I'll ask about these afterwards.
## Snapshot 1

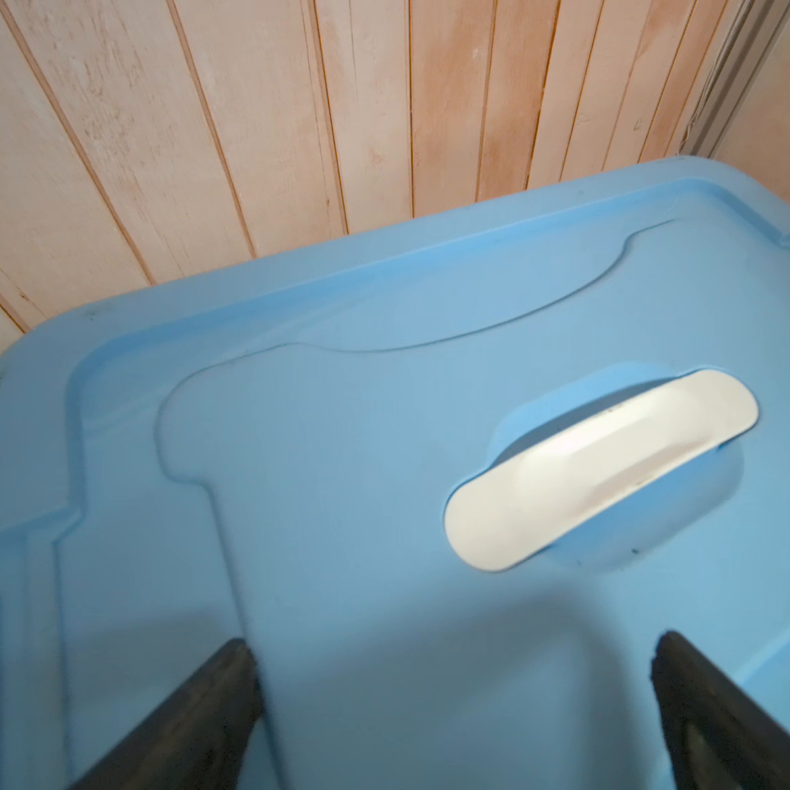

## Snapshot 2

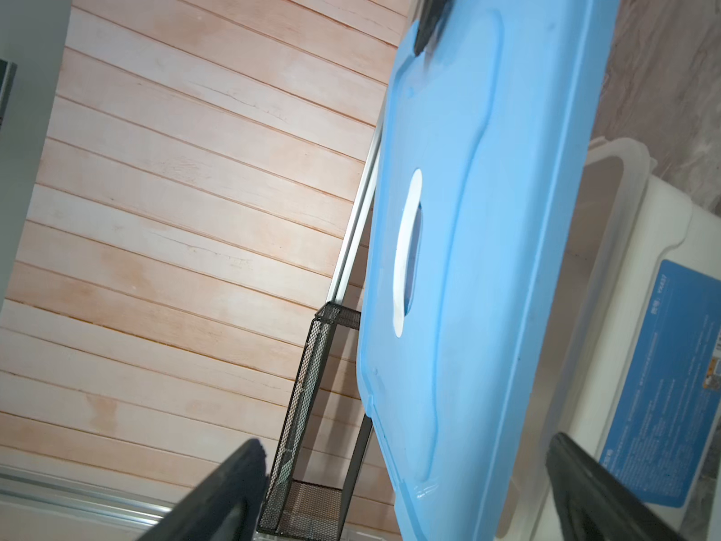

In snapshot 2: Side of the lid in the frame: right.
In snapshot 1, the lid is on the left.
